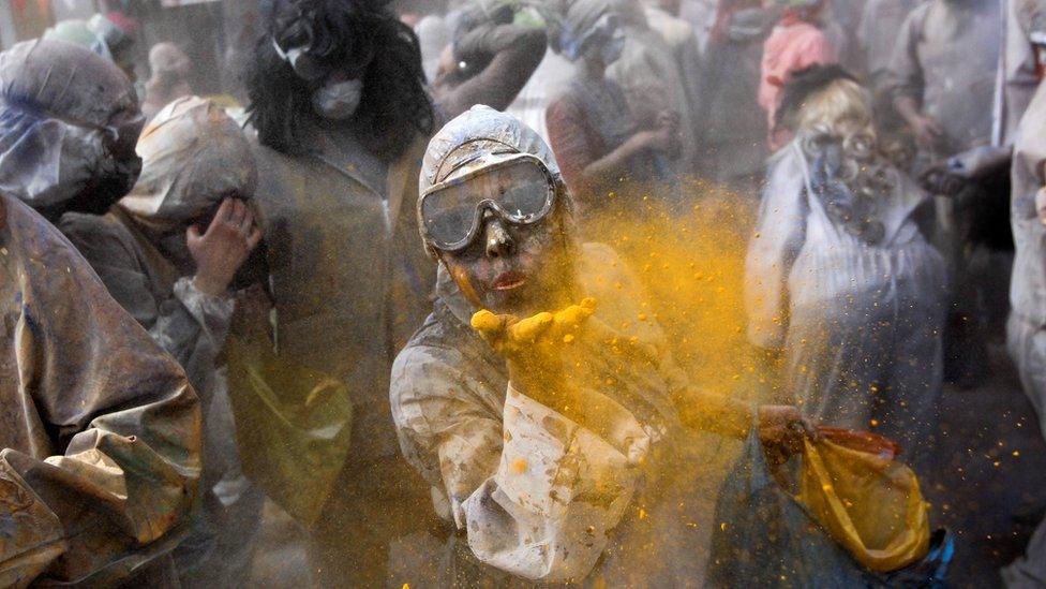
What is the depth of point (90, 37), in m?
4.359
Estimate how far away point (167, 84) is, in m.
4.254
